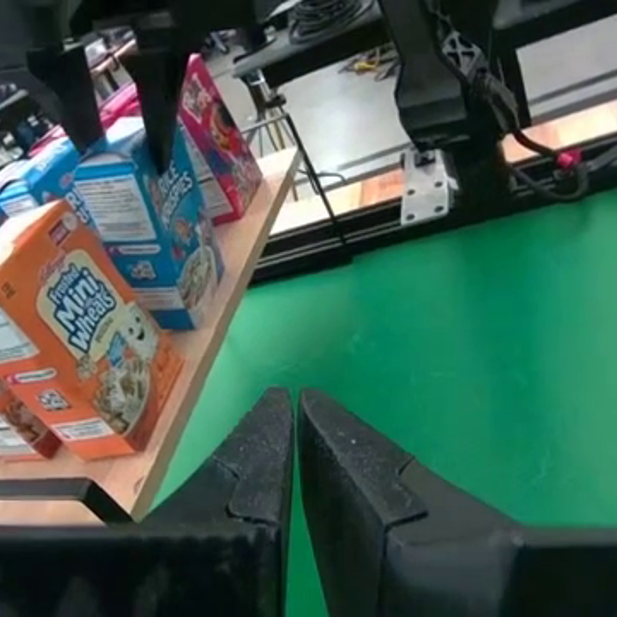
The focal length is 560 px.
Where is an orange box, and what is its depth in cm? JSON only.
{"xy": [35, 302], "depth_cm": 25.2}
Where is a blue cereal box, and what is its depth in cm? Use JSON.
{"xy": [153, 223], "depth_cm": 32.1}
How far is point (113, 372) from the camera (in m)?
0.29
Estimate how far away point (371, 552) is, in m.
0.06
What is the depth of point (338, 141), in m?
3.14
